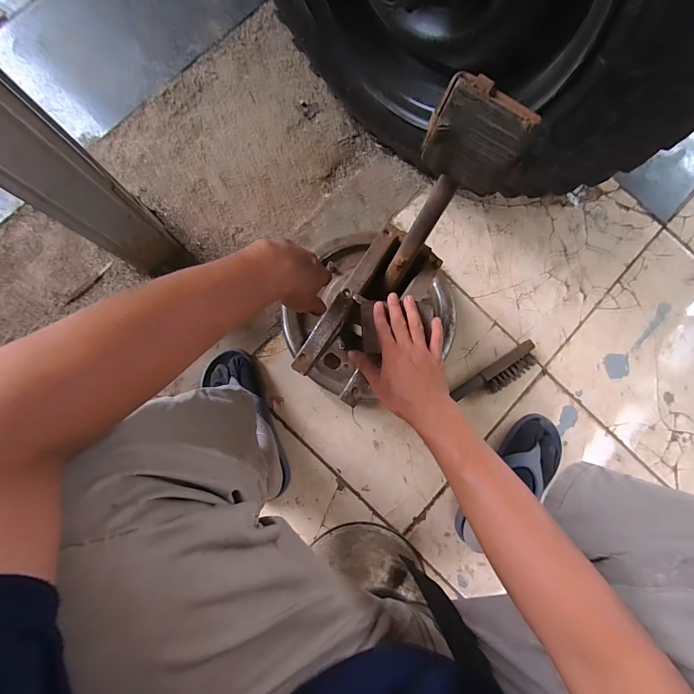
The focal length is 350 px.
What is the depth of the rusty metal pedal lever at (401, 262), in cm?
40.2
